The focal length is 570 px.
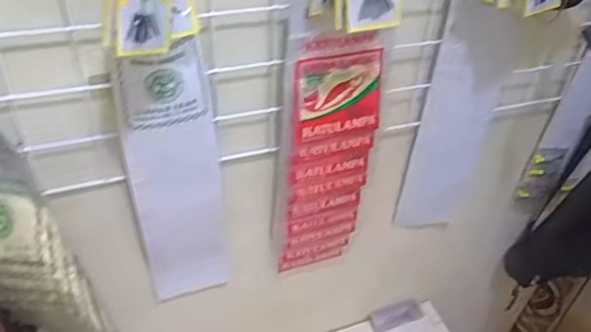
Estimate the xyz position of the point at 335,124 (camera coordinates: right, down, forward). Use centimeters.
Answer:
(4.4, -4.5, 61.9)

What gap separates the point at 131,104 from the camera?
538 millimetres

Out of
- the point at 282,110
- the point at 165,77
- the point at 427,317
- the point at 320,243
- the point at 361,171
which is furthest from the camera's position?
the point at 427,317

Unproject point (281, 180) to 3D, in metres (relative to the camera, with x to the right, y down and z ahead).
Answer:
(-0.016, 0.017, 0.676)

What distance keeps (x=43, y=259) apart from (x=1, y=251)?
4.0 cm

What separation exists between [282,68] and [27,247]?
29.2 centimetres

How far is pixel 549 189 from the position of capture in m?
0.874

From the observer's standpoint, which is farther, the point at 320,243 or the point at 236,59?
the point at 320,243

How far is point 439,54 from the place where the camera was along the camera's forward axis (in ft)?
2.085

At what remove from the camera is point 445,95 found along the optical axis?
682 mm

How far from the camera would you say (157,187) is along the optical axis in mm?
602

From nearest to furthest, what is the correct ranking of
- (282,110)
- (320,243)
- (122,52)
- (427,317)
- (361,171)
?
(122,52)
(282,110)
(361,171)
(320,243)
(427,317)

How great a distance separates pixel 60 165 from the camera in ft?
1.892

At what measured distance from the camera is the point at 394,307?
38.78 inches

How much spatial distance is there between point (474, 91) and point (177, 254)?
407 mm

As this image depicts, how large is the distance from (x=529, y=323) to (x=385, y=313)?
0.415 metres

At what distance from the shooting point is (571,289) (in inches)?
42.34

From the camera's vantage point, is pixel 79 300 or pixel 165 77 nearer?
pixel 165 77

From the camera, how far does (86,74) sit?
52.0cm

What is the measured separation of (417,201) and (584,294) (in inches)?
18.91

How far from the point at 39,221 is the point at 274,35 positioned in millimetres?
279

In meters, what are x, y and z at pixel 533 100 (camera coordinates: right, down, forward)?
(0.320, -0.089, 0.748)
